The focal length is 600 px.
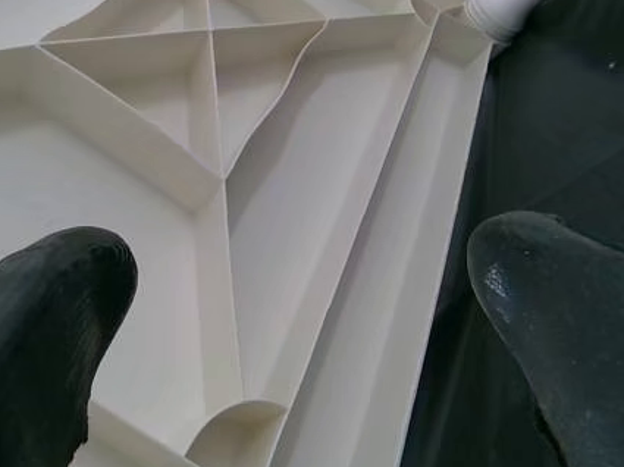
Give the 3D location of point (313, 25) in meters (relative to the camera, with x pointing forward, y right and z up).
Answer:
(0.327, 0.001, 0.117)

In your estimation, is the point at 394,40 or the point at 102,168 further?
the point at 394,40

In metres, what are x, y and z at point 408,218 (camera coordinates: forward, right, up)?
(0.343, 0.054, 0.010)

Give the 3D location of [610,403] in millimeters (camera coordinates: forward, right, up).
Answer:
(73, 34, -19)

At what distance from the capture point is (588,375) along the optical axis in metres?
0.077

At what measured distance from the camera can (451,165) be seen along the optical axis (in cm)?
39.6

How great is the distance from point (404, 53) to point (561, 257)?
0.397m

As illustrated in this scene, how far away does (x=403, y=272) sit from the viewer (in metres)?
0.312

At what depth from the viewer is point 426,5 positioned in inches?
19.32

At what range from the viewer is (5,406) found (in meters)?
0.060

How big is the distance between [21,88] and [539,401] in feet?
0.663

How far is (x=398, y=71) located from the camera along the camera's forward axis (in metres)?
0.438

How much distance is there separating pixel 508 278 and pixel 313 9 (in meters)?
0.286

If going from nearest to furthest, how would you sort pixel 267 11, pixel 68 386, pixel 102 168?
1. pixel 68 386
2. pixel 102 168
3. pixel 267 11

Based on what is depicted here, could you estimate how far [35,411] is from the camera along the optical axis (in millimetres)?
66

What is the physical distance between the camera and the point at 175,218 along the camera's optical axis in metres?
0.239

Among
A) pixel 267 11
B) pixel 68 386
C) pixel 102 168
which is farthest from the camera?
pixel 267 11

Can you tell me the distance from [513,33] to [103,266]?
0.494 meters

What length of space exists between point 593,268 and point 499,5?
473mm

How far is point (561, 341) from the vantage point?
8.2 centimetres

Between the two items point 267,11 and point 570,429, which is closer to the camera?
point 570,429

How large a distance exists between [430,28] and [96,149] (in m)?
0.325
